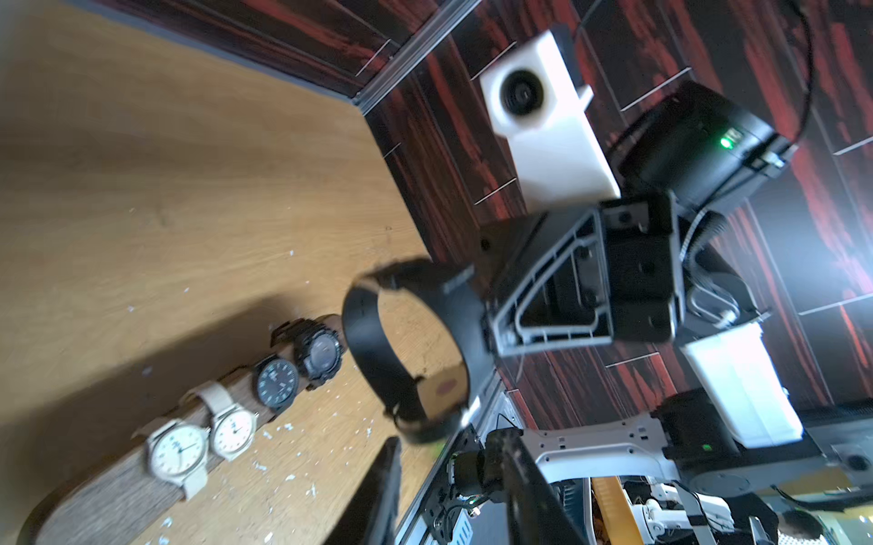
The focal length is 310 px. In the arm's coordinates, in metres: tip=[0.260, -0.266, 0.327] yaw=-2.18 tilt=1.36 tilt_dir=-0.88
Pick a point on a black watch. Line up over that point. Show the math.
Black watch: at (319, 350)
Where the gripper would land: (447, 448)
Offset right in the image ≈ 0.058 m, after correcting for the viewing angle (in raw pixels, the point is left of the landing spot)
Offset up in the image ≈ 0.135 m
Image right, in the arm's axes = (cos(yaw), sin(yaw)) = (cos(-2.18), sin(-2.18)) = (-0.572, -0.820)
Image up, in the arm's axes = (-sin(yaw), cos(yaw)) = (0.820, -0.572)
Move = offset right × image right + offset up × image up = 0.058 × (-0.572, -0.820) + 0.135 × (0.820, -0.572) = (0.078, -0.125) m
Target = tip + move = (0.260, -0.266) + (0.078, -0.125) = (0.338, -0.391) m
Distance to move = √(0.078² + (-0.125)²) = 0.147 m
Already lined up (within 0.02 m)? 0.147 ≥ 0.02, so no
